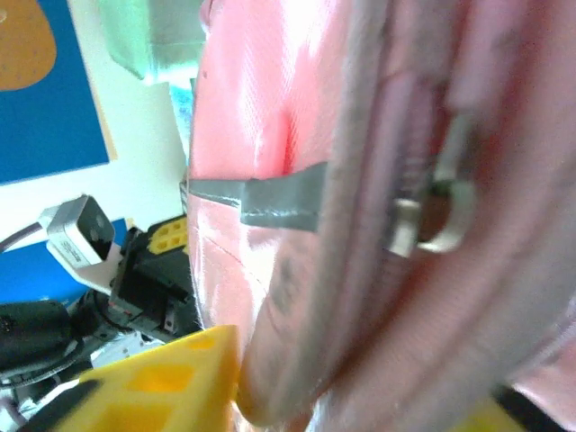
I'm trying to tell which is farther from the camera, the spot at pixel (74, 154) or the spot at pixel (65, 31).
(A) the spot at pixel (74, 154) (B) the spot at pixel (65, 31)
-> (A)
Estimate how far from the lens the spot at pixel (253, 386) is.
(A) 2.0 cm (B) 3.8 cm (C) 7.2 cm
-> (C)
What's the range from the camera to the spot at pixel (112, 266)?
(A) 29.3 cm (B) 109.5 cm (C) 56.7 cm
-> (A)
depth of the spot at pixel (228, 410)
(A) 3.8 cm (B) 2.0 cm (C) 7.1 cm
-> (C)
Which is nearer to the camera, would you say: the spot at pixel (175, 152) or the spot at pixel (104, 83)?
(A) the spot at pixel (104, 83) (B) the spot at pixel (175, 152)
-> (A)
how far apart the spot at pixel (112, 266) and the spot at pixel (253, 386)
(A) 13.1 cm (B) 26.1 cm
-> (B)
